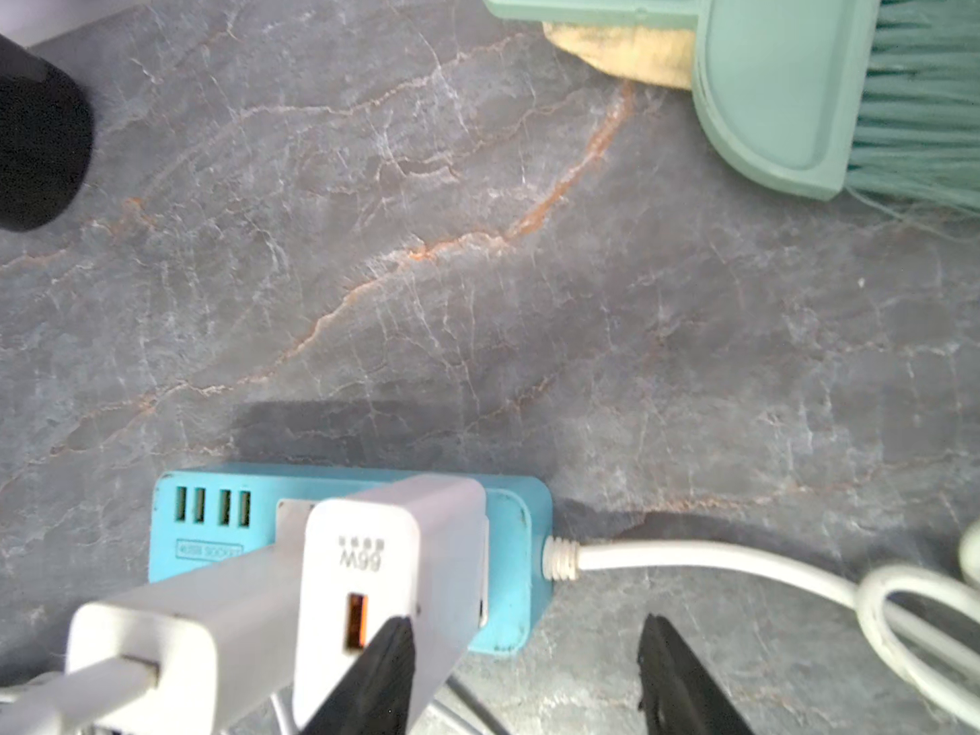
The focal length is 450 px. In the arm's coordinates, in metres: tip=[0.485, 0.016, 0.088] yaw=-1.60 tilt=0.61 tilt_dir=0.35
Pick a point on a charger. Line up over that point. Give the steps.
Charger: pixel (395, 542)
Spot straight below the gripper: (565, 572)
Gap right in the picture ~ -0.027 m
Gap up in the picture ~ 0.021 m
Picture right, in the arm's axes = (cos(yaw), sin(yaw)) = (cos(-1.60), sin(-1.60)) = (-0.029, -1.000)
Picture up, in the arm's axes = (-sin(yaw), cos(yaw)) = (1.000, -0.029)
Move = gap right * picture right + gap up * picture up = -0.027 * (-0.029, -1.000) + 0.021 * (1.000, -0.029) = (0.022, 0.026) m
Goal = tip + move = (0.485, 0.016) + (0.022, 0.026) = (0.507, 0.042) m
Distance to move = sqrt(0.022**2 + 0.026**2) = 0.034 m
Lined up already (within 0.02 m)? 0.034 >= 0.02, so no
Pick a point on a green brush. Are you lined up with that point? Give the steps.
Green brush: pixel (925, 99)
Spot straight below the gripper: (565, 572)
Gap right in the picture ~ 0.109 m
Gap up in the picture ~ 0.137 m
Picture right, in the arm's axes = (cos(yaw), sin(yaw)) = (cos(-1.60), sin(-1.60)) = (-0.029, -1.000)
Picture up, in the arm's axes = (-sin(yaw), cos(yaw)) = (1.000, -0.029)
Move = gap right * picture right + gap up * picture up = 0.109 * (-0.029, -1.000) + 0.137 * (1.000, -0.029) = (0.134, -0.113) m
Goal = tip + move = (0.485, 0.016) + (0.134, -0.113) = (0.619, -0.097) m
Distance to move = sqrt(0.134**2 + (-0.113)**2) = 0.175 m
Lined up (within 0.02 m)? 0.175 >= 0.02, so no
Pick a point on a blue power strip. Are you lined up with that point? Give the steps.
Blue power strip: pixel (212, 506)
Spot straight below the gripper: (565, 572)
Gap right in the picture ~ -0.136 m
Gap up in the picture ~ 0.016 m
Picture right, in the arm's axes = (cos(yaw), sin(yaw)) = (cos(-1.60), sin(-1.60)) = (-0.029, -1.000)
Picture up, in the arm's axes = (-sin(yaw), cos(yaw)) = (1.000, -0.029)
Move = gap right * picture right + gap up * picture up = -0.136 * (-0.029, -1.000) + 0.016 * (1.000, -0.029) = (0.020, 0.136) m
Goal = tip + move = (0.485, 0.016) + (0.020, 0.136) = (0.505, 0.152) m
Distance to move = sqrt(0.020**2 + 0.136**2) = 0.137 m
Lined up (within 0.02 m)? 0.137 >= 0.02, so no
